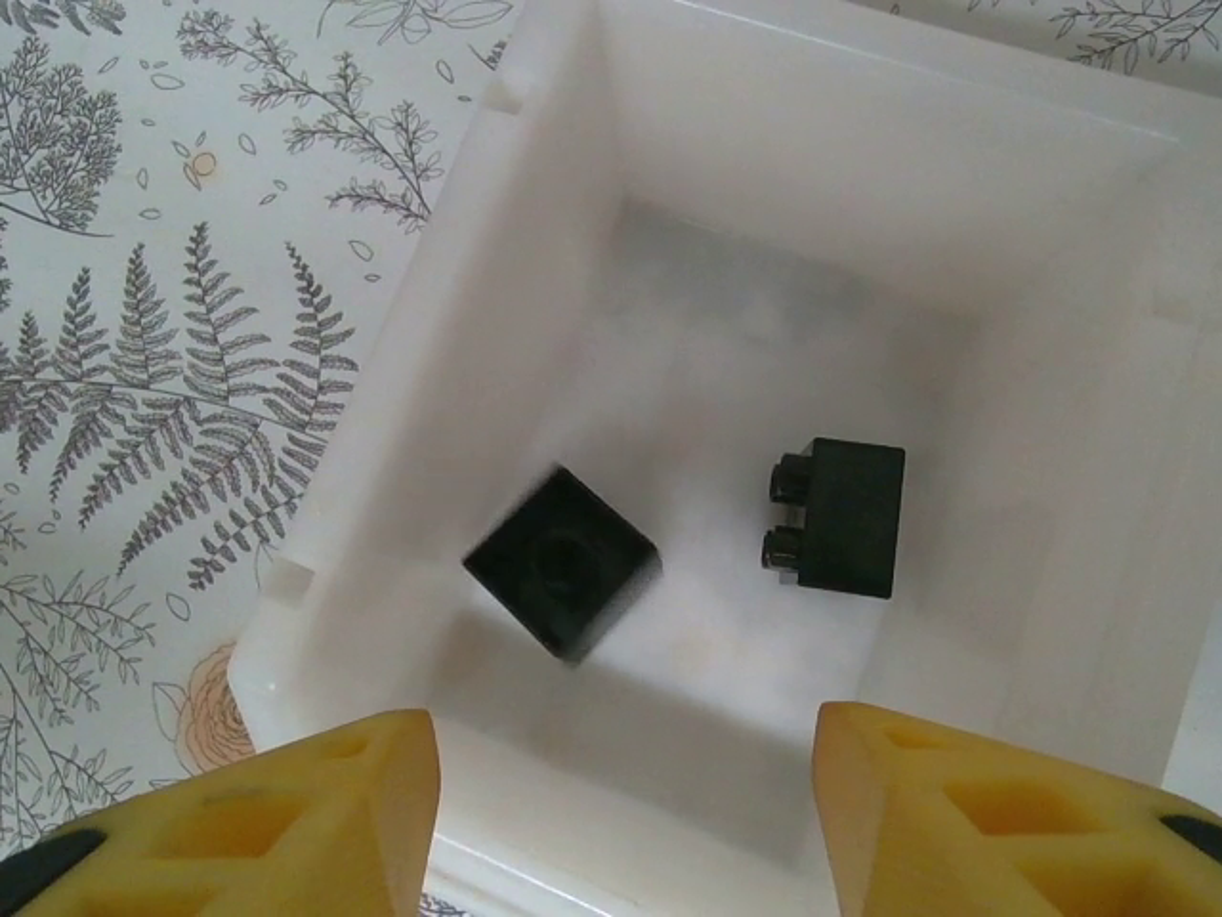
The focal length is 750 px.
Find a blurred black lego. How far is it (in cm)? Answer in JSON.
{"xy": [562, 562], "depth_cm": 16.8}
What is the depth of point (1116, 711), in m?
0.103
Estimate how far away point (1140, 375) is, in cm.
11.1
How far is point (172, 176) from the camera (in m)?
0.222
